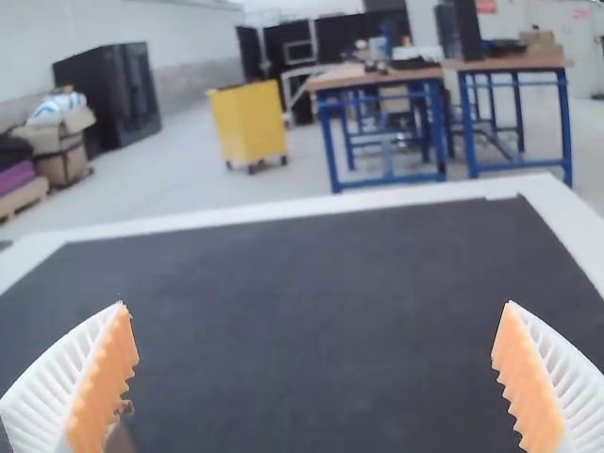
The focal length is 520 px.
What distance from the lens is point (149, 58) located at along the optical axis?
7135 millimetres

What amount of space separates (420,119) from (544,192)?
3.377 m

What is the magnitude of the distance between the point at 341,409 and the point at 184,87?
8070mm

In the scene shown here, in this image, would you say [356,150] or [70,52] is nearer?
[356,150]

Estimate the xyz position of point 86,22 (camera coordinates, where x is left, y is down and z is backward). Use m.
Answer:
(3.145, -3.050, -6.092)

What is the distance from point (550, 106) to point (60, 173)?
608.2 cm

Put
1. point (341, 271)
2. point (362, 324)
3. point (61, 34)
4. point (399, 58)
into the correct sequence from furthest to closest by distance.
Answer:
point (61, 34) > point (399, 58) > point (341, 271) > point (362, 324)

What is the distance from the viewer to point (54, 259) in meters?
1.037

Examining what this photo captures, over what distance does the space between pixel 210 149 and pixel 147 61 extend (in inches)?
88.03

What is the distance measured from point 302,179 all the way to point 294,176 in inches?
7.21

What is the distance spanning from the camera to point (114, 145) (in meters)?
6.761

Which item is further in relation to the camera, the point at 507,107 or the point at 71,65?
the point at 71,65

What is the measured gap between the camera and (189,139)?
6868mm

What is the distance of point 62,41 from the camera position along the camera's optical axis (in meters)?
5.811

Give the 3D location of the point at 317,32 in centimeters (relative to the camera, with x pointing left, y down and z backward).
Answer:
(-10.6, -260.4, -614.4)

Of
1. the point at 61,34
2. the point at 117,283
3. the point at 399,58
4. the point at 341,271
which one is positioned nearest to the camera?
the point at 341,271

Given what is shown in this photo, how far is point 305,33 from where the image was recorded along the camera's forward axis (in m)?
6.247

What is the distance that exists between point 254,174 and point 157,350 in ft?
13.843

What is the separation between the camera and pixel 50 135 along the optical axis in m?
5.528

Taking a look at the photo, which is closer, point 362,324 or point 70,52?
point 362,324

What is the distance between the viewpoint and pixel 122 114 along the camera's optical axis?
6679mm

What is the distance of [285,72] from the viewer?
6546 mm

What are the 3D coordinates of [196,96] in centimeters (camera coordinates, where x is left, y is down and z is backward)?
(183.3, -230.8, -806.8)
